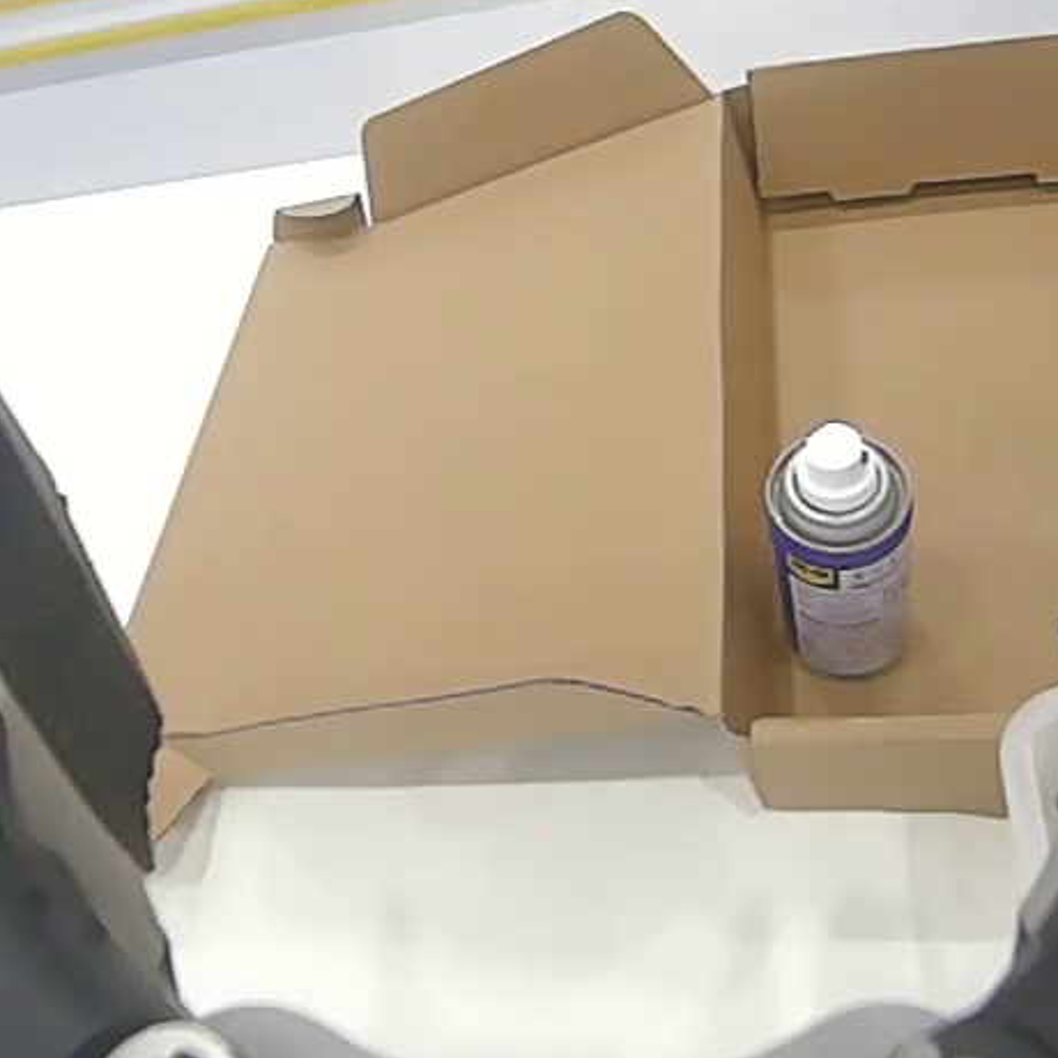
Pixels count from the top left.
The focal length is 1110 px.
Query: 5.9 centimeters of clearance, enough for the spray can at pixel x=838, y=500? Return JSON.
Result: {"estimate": true}
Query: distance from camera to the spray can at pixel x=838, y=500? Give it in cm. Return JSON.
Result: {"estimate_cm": 32.1}
